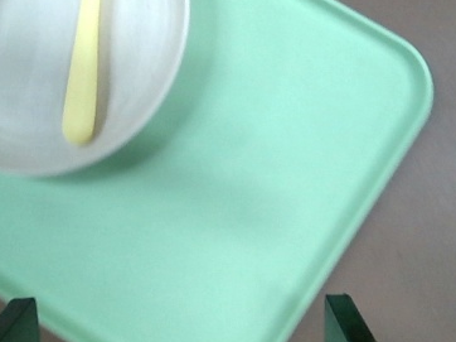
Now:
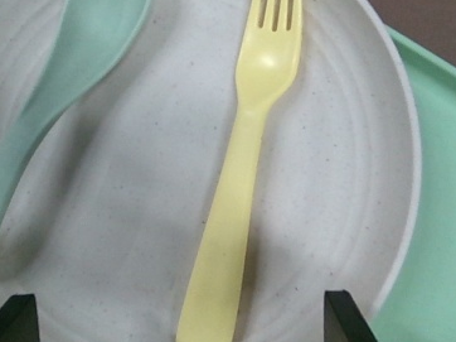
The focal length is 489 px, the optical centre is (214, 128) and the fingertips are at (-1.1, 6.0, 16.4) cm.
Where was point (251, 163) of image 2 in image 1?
[96, 12]
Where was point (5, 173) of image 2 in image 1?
out of view
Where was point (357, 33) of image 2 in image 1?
out of view
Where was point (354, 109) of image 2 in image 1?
out of view
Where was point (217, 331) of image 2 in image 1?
[84, 119]
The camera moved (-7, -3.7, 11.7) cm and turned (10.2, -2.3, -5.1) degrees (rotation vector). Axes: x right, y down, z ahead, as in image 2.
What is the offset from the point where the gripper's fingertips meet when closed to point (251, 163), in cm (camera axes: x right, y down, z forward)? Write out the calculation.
Match in image 1: (96, 12)
Lens distortion: small
Without the rotation = (96, 12) rotated by (-10.2, 2.3, 5.1) degrees = (126, 93)
Shift in x = 126 - 251 = -125 px
Pixels from centre = 126 - 214 = -88 px
Depth = (focal length × move right - pixels from centre × move ahead) / shift = (489 × (-7) - (-88) × 11.7) / (-125) = (-3423 - (-1029.6)) / (-125) = -2393.4 / (-125) = 19.1 cm
Right of the camera = (x - centre x) × depth / focal length = (251 - 214) × 19.1 / 489 = 1.4 cm
Down from the camera = (y - centre y) × depth / focal length = (163 - 128) × 19.1 / 489 = 1.4 cm
Offset = (right, down, depth) - fingertips = (1.4, 1.4, 19.1) - (-1.1, 6.0, 16.4) = (2.5, -4.6, 2.7) cm
Between the fingers? no
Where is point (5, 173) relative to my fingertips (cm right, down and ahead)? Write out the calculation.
Match in image 1: out of view, so can't triangulate
Estimated depth ≈ 18.3 cm
Right of the camera = (x - centre x) × depth / focal length = (5 - 214) × 18.3 / 489 = -7.8 cm
Down from the camera = (y - centre y) × depth / focal length = (173 - 128) × 18.3 / 489 = 1.7 cm
Offset = (right, down, depth) - fingertips = (-7.8, 1.7, 18.3) - (-1.1, 6.0, 16.4) = (-6.7, -4.3, 1.9) cm
Between the fingers? no
